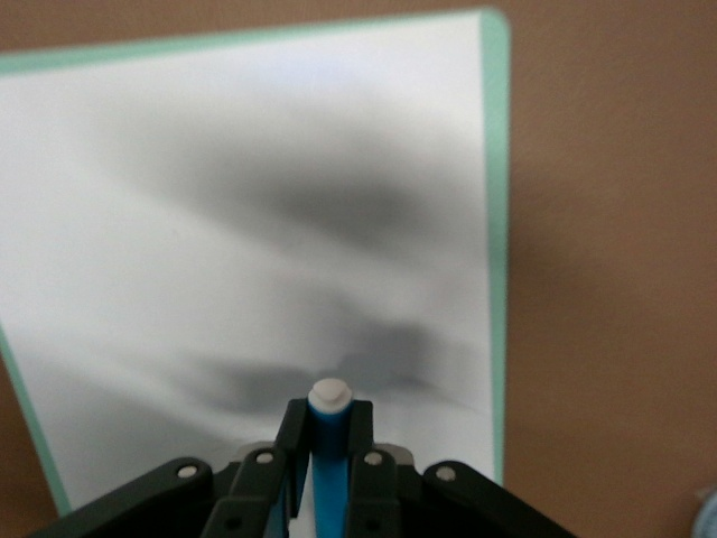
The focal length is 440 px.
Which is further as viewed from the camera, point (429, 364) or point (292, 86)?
point (429, 364)

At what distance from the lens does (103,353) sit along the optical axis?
0.191 m

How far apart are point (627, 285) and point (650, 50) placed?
0.091m

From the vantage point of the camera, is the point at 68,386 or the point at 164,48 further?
the point at 68,386

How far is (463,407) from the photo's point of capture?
0.199m

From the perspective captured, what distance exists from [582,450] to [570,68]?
0.170m

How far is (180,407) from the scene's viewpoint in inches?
7.83

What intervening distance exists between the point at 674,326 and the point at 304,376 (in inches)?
6.49

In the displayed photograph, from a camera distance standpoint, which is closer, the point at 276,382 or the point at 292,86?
the point at 292,86

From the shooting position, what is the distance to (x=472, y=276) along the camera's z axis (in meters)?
0.181

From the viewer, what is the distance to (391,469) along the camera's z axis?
0.375 ft

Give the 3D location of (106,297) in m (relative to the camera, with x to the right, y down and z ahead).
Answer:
(-0.109, 0.011, 0.184)

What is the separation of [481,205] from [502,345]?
63 mm

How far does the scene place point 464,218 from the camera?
0.174m

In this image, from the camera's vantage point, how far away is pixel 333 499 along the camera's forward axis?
17.1 centimetres

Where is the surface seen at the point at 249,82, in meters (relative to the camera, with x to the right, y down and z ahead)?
(-0.042, -0.070, 0.160)

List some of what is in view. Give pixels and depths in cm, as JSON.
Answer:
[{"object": "blue marker", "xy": [329, 447], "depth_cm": 16.0}]

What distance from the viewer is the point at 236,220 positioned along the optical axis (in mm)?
175
